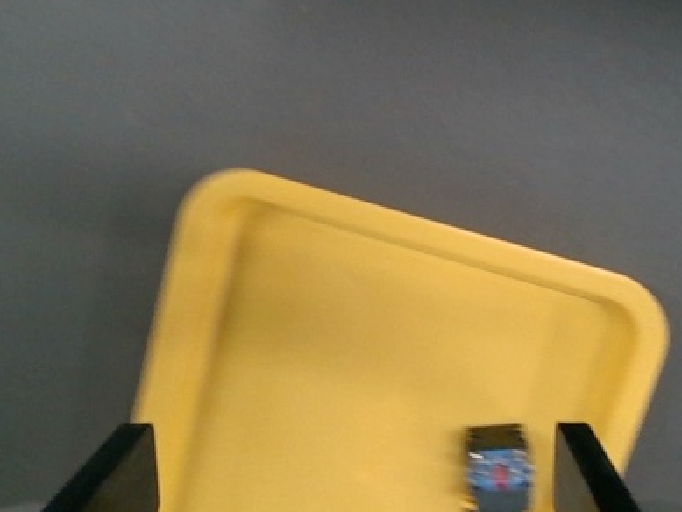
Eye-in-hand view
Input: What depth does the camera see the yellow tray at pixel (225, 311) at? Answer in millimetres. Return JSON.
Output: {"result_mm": 405}
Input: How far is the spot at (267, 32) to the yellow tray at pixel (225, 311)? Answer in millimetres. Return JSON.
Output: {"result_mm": 161}
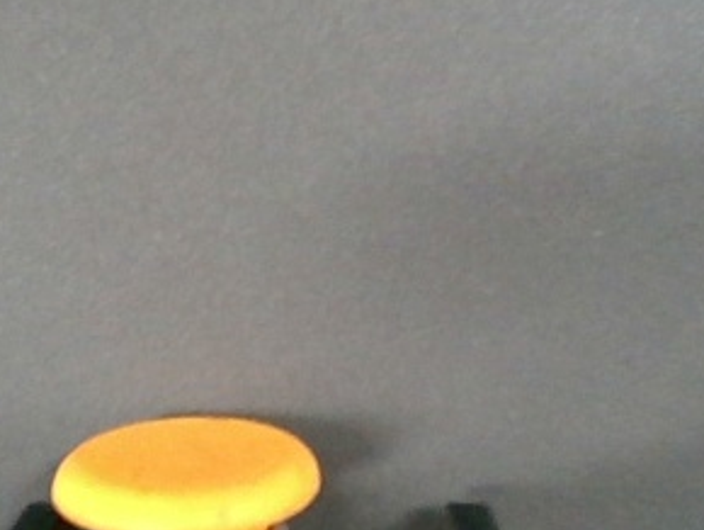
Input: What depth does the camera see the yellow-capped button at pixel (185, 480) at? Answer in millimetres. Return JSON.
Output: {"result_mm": 135}
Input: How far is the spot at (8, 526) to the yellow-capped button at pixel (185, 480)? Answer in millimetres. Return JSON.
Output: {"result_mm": 43}
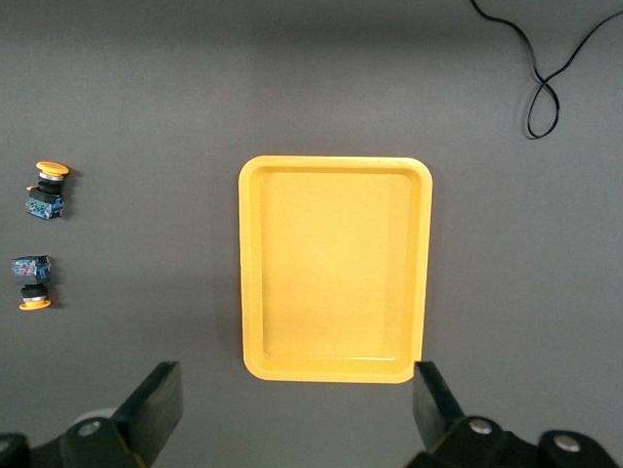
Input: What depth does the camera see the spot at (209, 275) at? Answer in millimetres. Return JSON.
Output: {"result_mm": 603}
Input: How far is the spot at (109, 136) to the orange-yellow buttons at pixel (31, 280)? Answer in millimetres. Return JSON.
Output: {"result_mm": 261}
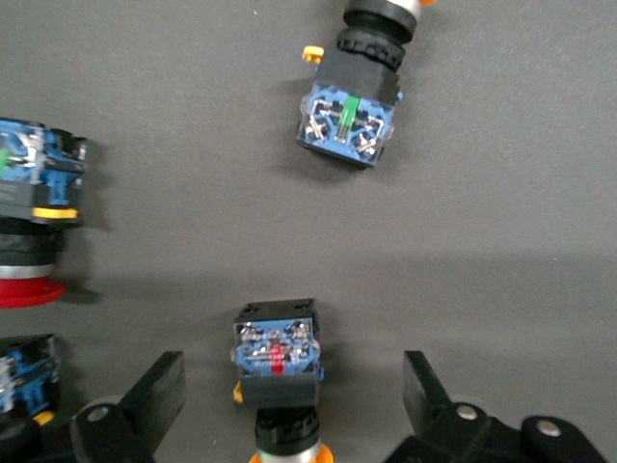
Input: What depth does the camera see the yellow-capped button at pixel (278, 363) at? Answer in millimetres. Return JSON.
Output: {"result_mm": 155}
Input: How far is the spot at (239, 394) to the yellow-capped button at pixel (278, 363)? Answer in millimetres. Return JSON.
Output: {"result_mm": 30}
